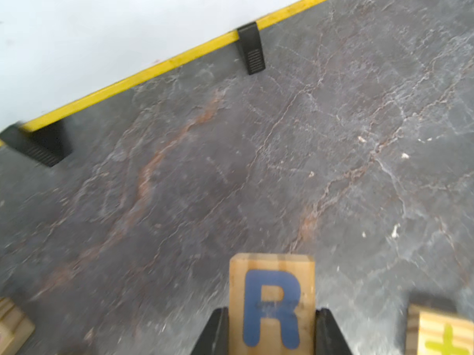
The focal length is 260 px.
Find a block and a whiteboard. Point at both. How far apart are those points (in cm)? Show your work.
Block: at (273, 295), depth ≈ 8.8 cm
Whiteboard: at (18, 30), depth ≈ 12.9 cm
Difference in the image plane ≈ 16.4 cm
Depth difference = 12.9 - 8.8 = 4.1 cm
Total distance = √(difference in the image plane² + depth difference²) = √(16.4² + 4.1²) = 16.9 cm
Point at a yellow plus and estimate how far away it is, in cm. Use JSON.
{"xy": [447, 350], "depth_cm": 14.2}
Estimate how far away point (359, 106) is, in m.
0.18
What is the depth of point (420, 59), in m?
0.19
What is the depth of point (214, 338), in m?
0.08
